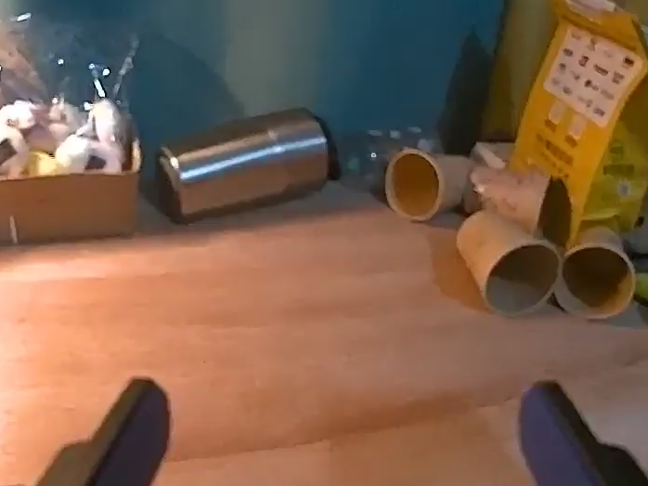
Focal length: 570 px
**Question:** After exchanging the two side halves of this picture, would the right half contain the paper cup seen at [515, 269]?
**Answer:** no

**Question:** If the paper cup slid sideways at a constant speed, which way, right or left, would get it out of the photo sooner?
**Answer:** right

